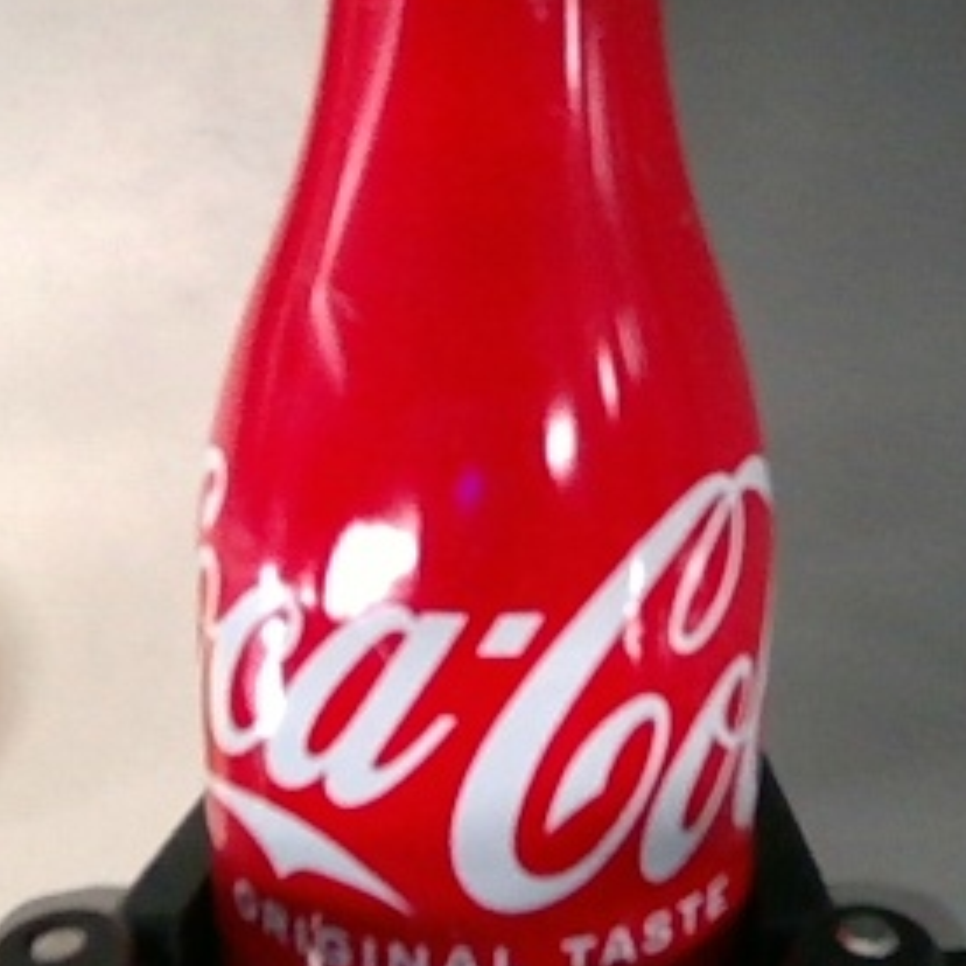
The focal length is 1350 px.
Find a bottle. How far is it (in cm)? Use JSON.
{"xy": [491, 523], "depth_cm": 9.1}
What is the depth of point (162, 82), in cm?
26.5
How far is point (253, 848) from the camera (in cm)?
10.1
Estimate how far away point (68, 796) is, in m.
0.295
